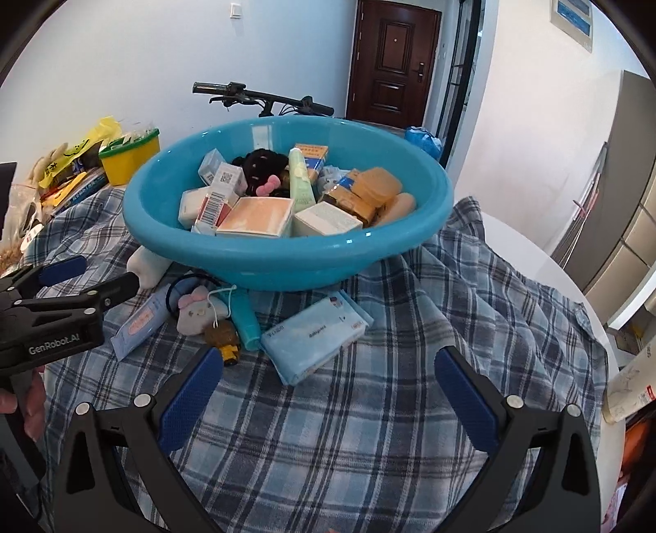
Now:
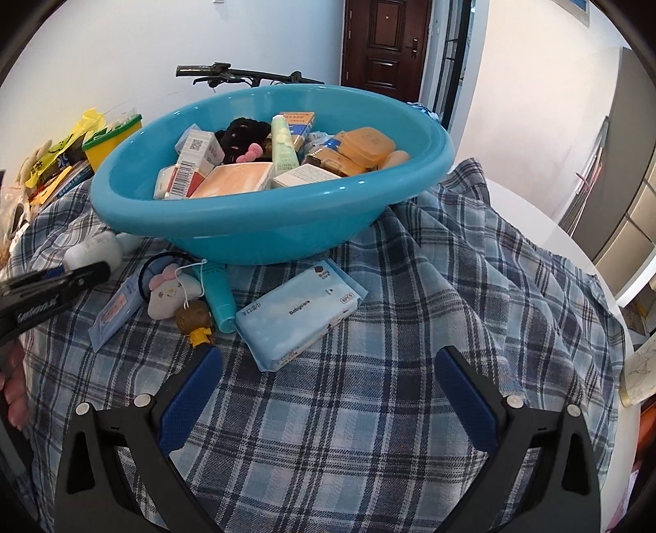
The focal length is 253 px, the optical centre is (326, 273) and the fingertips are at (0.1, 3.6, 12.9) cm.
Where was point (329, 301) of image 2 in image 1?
[342, 327]
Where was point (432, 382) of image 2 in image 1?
[426, 395]
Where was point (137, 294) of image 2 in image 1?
[165, 310]
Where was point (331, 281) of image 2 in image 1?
[343, 310]
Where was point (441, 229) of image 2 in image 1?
[439, 266]
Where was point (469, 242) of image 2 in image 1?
[463, 277]
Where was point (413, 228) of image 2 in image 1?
[414, 263]
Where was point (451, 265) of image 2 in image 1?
[446, 298]
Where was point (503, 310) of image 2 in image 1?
[489, 337]
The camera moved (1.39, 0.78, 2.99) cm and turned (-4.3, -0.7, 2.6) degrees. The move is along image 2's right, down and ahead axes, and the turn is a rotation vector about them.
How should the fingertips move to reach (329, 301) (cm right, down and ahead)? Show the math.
Same point in image 1: (342, 327)
Lens distortion: small
With the camera's turn undone = (342, 327) rotated by (4.3, 0.7, -2.6) degrees = (347, 307)
Shift in x = 347 - 329 = 18 px
Pixels from centre = 347 - 326 = 21 px
Depth = (focal length · move right - pixels from centre · move ahead) / shift = (253 · 1.39 - 21 · 2.99) / 18 = (351.67 - 62.79) / 18 = 288.88 / 18 = 16.0 cm
Right of the camera = (x - centre x) · depth / focal length = (329 - 326) · 16.0 / 253 = 0.2 cm
Down from the camera = (y - centre y) · depth / focal length = (301 - 273) · 16.0 / 253 = 1.8 cm
From the fingertips = (right, down, depth) - fingertips = (0.2, 1.8, 16.0) - (0.1, 3.6, 12.9) = (0.1, -1.8, 3.1) cm
Between the fingers? no
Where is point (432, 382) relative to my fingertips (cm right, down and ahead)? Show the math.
Same point in image 1: (426, 395)
Lens distortion: too large to triangulate
Depth ≈ 13.5 cm
Right of the camera ≈ 6.5 cm
Down from the camera ≈ 6.6 cm
From the fingertips = (right, down, depth) - fingertips = (6.5, 6.6, 13.5) - (0.1, 3.6, 12.9) = (6.4, 3.0, 0.6) cm
Between the fingers? no
